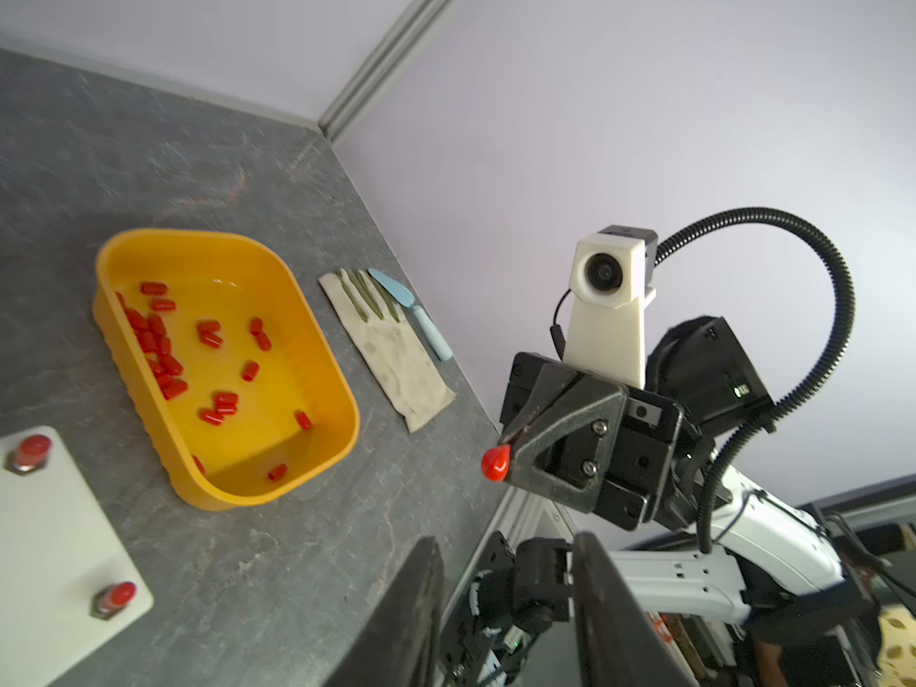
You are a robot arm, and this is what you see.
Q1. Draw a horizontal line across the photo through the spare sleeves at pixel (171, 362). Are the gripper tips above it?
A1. no

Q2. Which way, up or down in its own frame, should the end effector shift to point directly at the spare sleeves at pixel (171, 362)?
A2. down

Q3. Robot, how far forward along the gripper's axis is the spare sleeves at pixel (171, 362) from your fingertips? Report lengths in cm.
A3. about 24.2 centimetres

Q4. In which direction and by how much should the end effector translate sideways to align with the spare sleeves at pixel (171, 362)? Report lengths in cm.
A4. left by 29.9 centimetres

